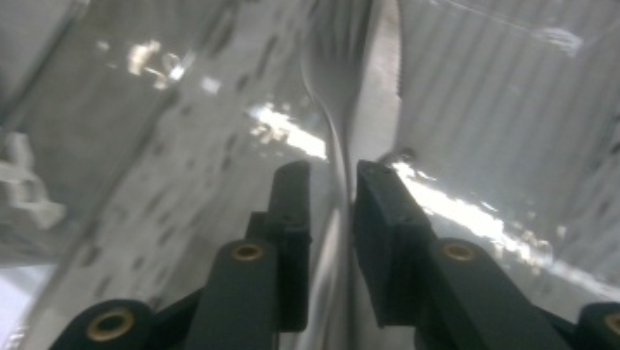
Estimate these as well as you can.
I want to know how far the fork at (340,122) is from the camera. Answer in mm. 184 mm
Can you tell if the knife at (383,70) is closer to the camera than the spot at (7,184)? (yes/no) No
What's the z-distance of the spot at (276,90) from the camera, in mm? 193 mm
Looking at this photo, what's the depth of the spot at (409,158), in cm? 18.1 cm
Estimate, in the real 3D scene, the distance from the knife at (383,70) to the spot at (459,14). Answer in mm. 50 mm
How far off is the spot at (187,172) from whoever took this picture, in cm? 14.9 cm
